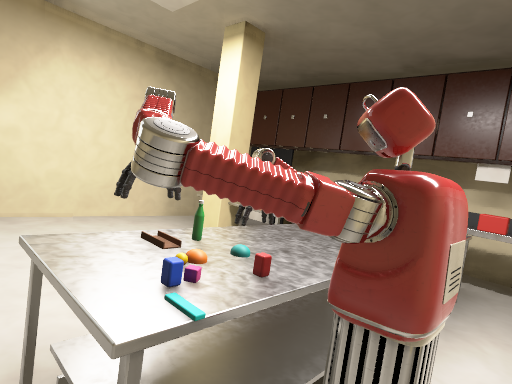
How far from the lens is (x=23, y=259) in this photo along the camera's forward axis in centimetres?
332.6

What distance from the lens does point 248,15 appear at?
14.502ft

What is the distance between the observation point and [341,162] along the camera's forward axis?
7.207m

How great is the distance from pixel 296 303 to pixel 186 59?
597.2 cm

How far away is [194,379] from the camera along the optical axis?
1387 millimetres

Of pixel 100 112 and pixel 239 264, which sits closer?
pixel 239 264

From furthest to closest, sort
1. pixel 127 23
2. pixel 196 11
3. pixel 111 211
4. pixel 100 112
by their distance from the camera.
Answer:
pixel 111 211, pixel 100 112, pixel 127 23, pixel 196 11

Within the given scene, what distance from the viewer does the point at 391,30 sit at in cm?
426.4

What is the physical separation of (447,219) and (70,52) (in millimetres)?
6217

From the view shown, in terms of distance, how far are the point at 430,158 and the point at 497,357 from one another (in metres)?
3.192

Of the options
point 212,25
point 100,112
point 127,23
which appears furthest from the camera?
point 100,112

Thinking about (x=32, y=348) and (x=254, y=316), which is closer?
(x=32, y=348)

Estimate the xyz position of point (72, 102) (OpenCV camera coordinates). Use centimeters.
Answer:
(-311.0, -151.7, 535.4)

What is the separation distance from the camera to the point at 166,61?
6454mm

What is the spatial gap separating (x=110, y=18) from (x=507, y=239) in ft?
21.576

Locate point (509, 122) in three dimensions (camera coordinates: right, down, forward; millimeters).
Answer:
(3498, -959, 4359)

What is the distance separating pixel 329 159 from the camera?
7422 millimetres

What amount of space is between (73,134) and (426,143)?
5888mm

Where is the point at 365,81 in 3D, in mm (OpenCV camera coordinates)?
(2048, -2066, 5908)

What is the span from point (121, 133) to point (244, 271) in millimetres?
5521

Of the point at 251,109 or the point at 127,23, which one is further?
the point at 127,23

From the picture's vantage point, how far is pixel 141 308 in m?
0.879

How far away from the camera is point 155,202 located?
6.754m
